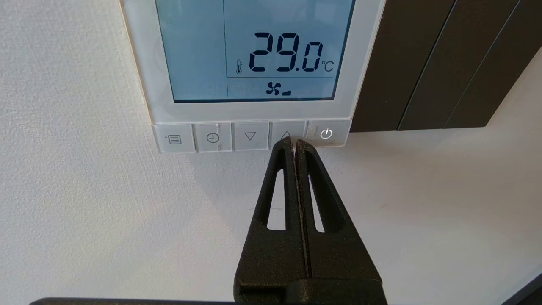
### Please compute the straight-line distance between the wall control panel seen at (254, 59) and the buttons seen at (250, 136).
~0.033 meters

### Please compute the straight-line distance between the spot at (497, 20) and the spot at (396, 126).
~0.056 meters

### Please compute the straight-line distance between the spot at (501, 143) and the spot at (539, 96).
~0.033 meters

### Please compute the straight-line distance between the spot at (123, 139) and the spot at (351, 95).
~0.106 meters

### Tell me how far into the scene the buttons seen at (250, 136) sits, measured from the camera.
The buttons seen at (250, 136) sits about 0.118 meters away.

